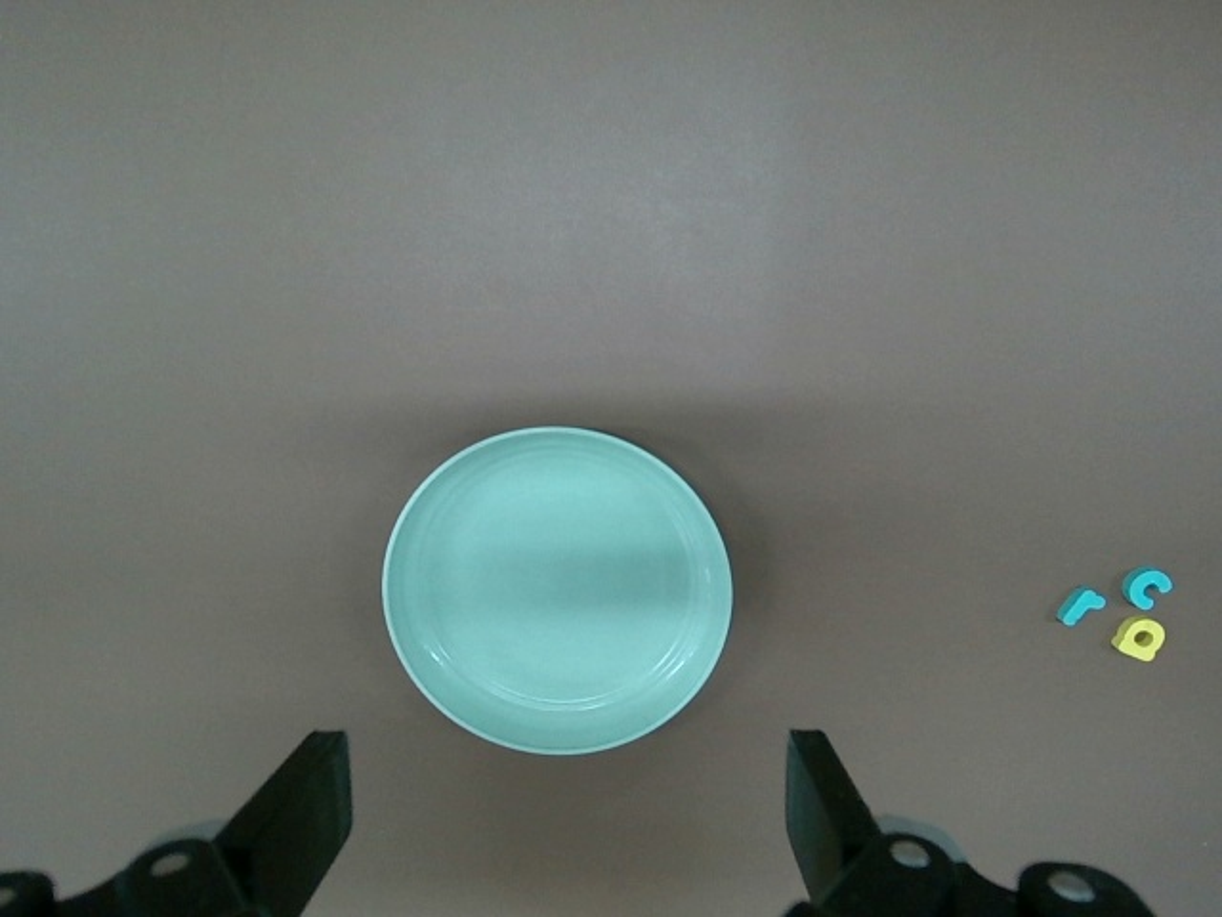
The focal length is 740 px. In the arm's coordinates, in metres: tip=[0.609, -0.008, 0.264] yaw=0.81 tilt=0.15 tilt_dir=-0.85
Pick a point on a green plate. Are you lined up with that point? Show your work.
Green plate: at (554, 587)
Spot straight below the gripper: (604, 465)
Error right in the picture ≈ -0.031 m
Error up in the picture ≈ -0.074 m
Picture right, in the arm's axes = (cos(yaw), sin(yaw)) = (cos(0.81), sin(0.81)) = (0.689, 0.724)
Picture up, in the arm's axes = (-sin(yaw), cos(yaw)) = (-0.724, 0.689)
Move = error right × picture right + error up × picture up = -0.031 × (0.689, 0.724) + (-0.074) × (-0.724, 0.689) = (0.032, -0.073) m
New position = tip + move = (0.609, -0.008) + (0.032, -0.073) = (0.641, -0.081) m
Distance to move = √(0.032² + (-0.073)²) = 0.080 m
Lined up (within 0.02 m)? 0.080 ≥ 0.02, so no
